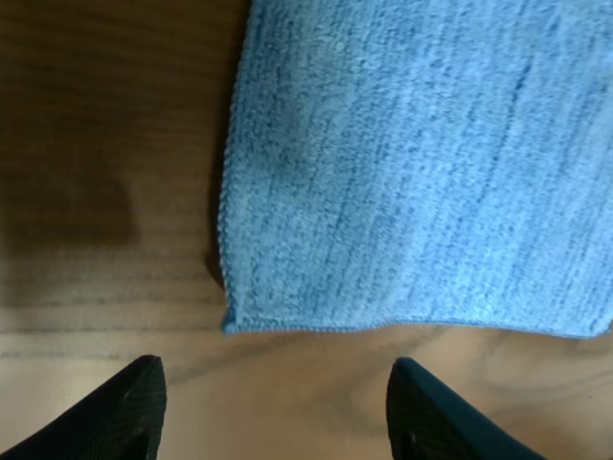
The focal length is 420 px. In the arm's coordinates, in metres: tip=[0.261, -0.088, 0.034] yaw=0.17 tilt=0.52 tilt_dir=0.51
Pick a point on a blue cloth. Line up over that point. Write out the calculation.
Blue cloth: pixel (452, 153)
Spot straight below the gripper: (200, 297)
Error right in the picture ≈ 0.107 m
Error up in the picture ≈ 0.043 m
Picture right, in the arm's axes = (cos(yaw), sin(yaw)) = (cos(0.17), sin(0.17)) = (0.986, 0.169)
Picture up, in the arm's axes = (-sin(yaw), cos(yaw)) = (-0.169, 0.986)
Move = error right * picture right + error up * picture up = 0.107 * (0.986, 0.169) + 0.043 * (-0.169, 0.986) = (0.098, 0.060) m
Goal = tip + move = (0.261, -0.088) + (0.098, 0.060) = (0.359, -0.028) m
Distance to move = sqrt(0.098^2 + 0.060^2) = 0.115 m
Already lined up (within 0.02 m)? 0.115 >= 0.02, so no
